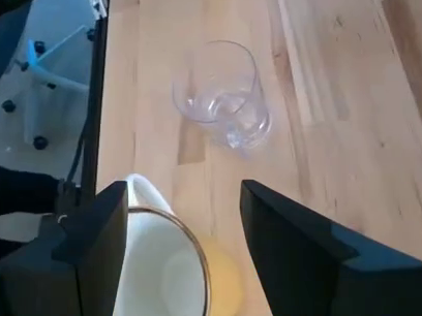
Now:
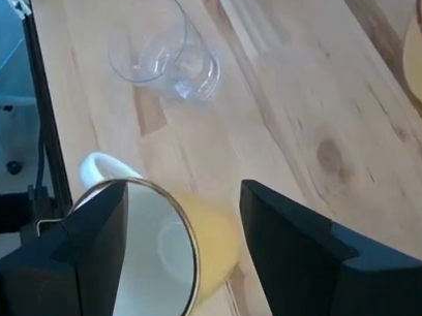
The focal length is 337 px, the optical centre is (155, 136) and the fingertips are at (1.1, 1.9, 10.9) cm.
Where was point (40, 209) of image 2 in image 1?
[65, 203]
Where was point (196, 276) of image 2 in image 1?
[204, 315]
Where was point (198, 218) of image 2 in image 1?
[214, 263]
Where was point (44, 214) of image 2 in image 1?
[67, 209]
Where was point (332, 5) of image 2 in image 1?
[400, 98]
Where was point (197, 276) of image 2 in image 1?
[206, 315]
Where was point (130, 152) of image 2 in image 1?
[163, 176]
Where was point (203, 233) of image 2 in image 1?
[216, 278]
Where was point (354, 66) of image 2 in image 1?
[406, 164]
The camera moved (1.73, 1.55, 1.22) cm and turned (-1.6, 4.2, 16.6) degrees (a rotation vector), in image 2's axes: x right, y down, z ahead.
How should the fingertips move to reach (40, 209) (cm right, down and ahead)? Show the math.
In image 1: (65, 203)
Lens distortion: small
Without the rotation = (65, 203) rotated by (1.6, -4.2, -16.6) degrees = (61, 221)
Shift in x = 61 − 40 = 21 px
Pixels from centre = 61 − 155 = -94 px
Depth = (focal length × move right − pixels from centre × move ahead) / shift = (337 × 1.73 − (-94) × 1.22) / 21 = (583.01 − (-114.68)) / 21 = 697.69 / 21 = 33.2 cm
Right of the camera = (x − centre x) × depth / focal length = (40 − 155) × 33.2 / 337 = -11.3 cm
Down from the camera = (y − centre y) × depth / focal length = (209 − 136) × 33.2 / 337 = 7.2 cm
From the fingertips = (right, down, depth) − fingertips = (-11.3, 7.2, 33.2) − (1.1, 1.9, 10.9) = (-12.4, 5.3, 22.3) cm
Between the fingers? no
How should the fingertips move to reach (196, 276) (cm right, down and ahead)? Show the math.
In image 1: (204, 315)
Lens distortion: small
Without the rotation = (204, 315) rotated by (1.6, -4.2, -16.6) degrees = (225, 284)
Shift in x = 225 − 196 = 29 px
Pixels from centre = 225 − 155 = 70 px
Depth = (focal length × move right − pixels from centre × move ahead) / shift = (337 × 1.73 − 70 × 1.22) / 29 = (583.01 − 85.4) / 29 = 497.61 / 29 = 17.2 cm
Right of the camera = (x − centre x) × depth / focal length = (196 − 155) × 17.2 / 337 = 2.1 cm
Down from the camera = (y − centre y) × depth / focal length = (276 − 136) × 17.2 / 337 = 7.1 cm
From the fingertips = (right, down, depth) − fingertips = (2.1, 7.1, 17.2) − (1.1, 1.9, 10.9) = (1.0, 5.2, 6.3) cm
Between the fingers? no
